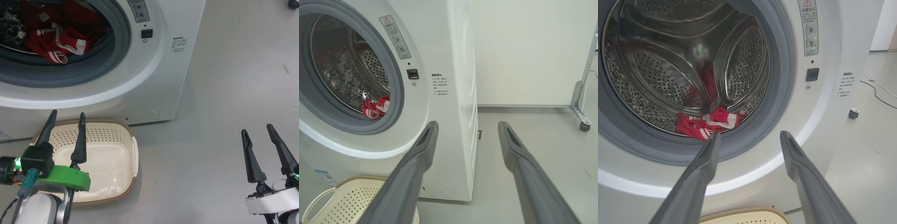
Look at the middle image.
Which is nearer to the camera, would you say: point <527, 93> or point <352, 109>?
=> point <352, 109>
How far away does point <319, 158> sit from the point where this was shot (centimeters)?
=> 53cm
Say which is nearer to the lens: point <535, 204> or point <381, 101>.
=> point <535, 204>
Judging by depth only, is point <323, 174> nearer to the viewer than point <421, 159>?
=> no
